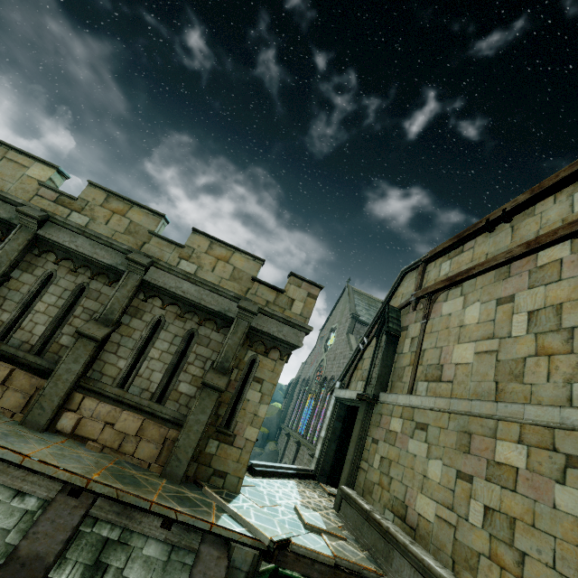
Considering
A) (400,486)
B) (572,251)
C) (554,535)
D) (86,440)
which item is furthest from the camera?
(400,486)

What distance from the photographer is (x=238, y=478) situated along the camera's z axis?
787cm

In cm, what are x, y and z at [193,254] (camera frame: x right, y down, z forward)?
(-306, -112, 928)

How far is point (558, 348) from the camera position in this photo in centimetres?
580

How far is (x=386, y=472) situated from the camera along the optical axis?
28.1 feet

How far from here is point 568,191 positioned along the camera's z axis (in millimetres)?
7137

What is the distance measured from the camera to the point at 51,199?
8820mm

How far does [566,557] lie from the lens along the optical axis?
4180 mm

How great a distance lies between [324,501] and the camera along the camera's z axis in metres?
10.5

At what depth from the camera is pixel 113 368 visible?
8000 mm

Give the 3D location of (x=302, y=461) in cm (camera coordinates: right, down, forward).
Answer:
(136, 1670, 2805)

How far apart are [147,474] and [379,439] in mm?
6967

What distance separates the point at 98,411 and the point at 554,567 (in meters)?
9.46

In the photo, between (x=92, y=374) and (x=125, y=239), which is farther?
(x=125, y=239)

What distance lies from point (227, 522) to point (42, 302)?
24.5 feet

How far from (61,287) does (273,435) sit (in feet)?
122

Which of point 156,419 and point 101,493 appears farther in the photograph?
point 156,419

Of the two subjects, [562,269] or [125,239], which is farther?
[125,239]

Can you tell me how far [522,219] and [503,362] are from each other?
425 centimetres

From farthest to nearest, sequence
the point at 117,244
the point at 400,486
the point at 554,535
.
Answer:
the point at 117,244 > the point at 400,486 > the point at 554,535

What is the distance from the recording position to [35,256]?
840cm

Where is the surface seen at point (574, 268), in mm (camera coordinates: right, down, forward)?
(6104, -434, 6172)

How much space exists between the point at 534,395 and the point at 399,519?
4.57m
